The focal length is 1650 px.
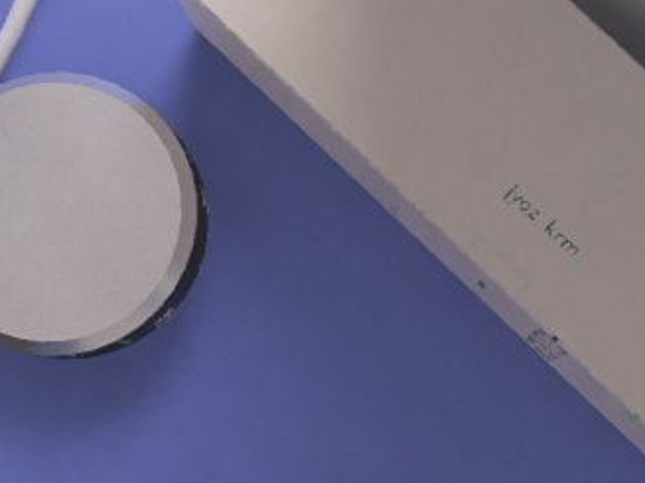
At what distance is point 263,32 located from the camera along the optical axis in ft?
1.481

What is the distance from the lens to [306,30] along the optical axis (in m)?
0.451

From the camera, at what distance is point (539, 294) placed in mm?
439

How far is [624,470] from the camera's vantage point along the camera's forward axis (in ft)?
1.659

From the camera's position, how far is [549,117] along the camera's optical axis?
444mm

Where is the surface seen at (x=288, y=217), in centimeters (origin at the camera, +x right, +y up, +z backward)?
(-1.1, 0.7, -52.0)

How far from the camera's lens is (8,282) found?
48.8 cm

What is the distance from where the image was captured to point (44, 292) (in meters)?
0.487

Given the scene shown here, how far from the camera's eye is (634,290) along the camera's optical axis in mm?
438

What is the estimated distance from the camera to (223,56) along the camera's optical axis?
1.730 feet
